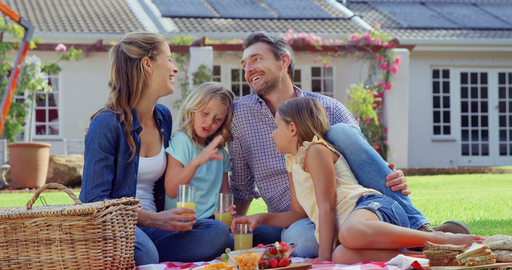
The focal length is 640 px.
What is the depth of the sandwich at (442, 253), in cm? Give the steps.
Edges: (425, 244), (467, 248)
True size ≈ 20.4 cm
Size in the image = √((467 − 425)² + (248 − 244)²) = 42 px
Distance = focal length × true size / size in the image = 640 × 20.4 / 42 = 310.9 cm
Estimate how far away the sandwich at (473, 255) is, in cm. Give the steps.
Edges: (456, 259), (496, 255)
True size ≈ 19.8 cm
Size in the image = √((496 − 456)² + (259 − 255)²) = 40 px
Distance = focal length × true size / size in the image = 640 × 19.8 / 40 = 316.8 cm
